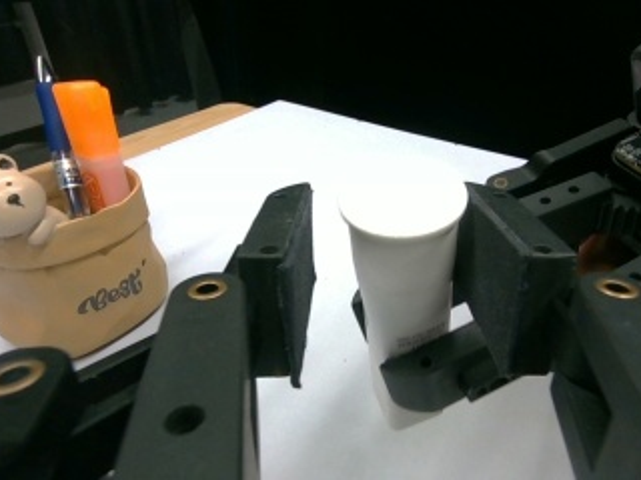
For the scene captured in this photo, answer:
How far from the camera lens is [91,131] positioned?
0.733 feet

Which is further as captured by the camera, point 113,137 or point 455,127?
point 455,127

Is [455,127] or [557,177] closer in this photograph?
[557,177]

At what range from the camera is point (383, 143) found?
478mm

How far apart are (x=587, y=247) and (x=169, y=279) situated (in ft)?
0.79

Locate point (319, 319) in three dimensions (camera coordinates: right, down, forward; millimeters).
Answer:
(0, 47, 259)

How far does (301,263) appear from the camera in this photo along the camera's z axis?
0.303 ft

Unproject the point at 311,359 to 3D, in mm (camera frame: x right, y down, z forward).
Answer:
(-4, 64, 235)

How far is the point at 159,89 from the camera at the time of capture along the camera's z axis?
2.42 metres

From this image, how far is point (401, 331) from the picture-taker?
11.5cm

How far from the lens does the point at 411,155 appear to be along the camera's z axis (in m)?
0.45

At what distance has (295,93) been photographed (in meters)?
1.14

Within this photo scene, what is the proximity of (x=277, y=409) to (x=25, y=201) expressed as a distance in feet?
0.46

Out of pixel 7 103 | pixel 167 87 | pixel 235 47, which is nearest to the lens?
pixel 235 47

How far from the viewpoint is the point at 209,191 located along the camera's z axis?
0.39 metres

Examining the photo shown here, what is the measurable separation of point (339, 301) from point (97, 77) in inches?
90.36

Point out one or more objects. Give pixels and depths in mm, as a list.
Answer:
- orange marker [99, 137]: 225 mm
- white tube [397, 301]: 107 mm
- blue pen [55, 125]: 240 mm

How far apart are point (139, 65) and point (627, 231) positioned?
252.8cm
